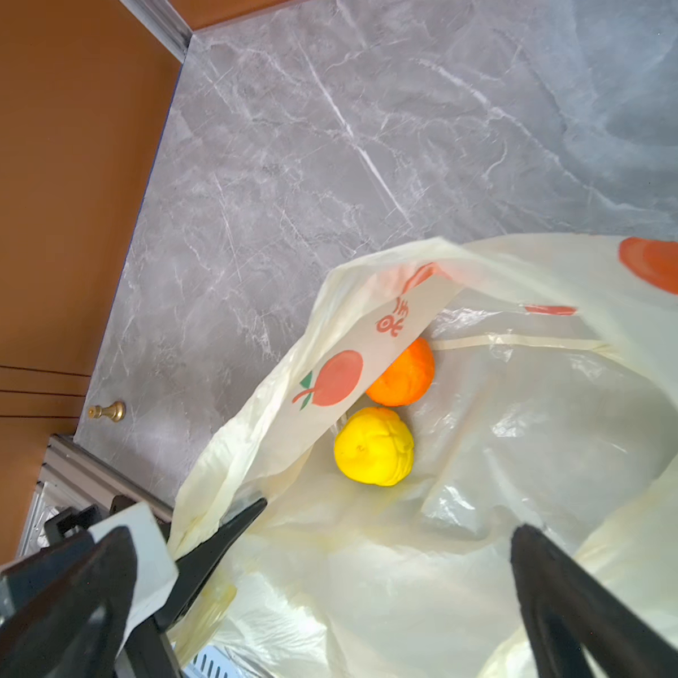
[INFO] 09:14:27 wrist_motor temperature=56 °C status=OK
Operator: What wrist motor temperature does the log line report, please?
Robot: 56 °C
Operator: How far left/right must the TCP travel to sit in line with the spot at pixel <373, 447>? Tell me briefly.
Robot: That's 5 centimeters to the right.
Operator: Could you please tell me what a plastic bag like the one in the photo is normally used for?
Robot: It is normally used for holding and carrying items such as groceries.
Operator: How far away along the pointing direction is the spot at pixel <373, 447> from the gripper fingertips? Tell me briefly.
Robot: Close to 19 centimeters.
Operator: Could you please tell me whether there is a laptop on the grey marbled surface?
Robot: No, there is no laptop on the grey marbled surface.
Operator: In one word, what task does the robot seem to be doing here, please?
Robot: Bagging
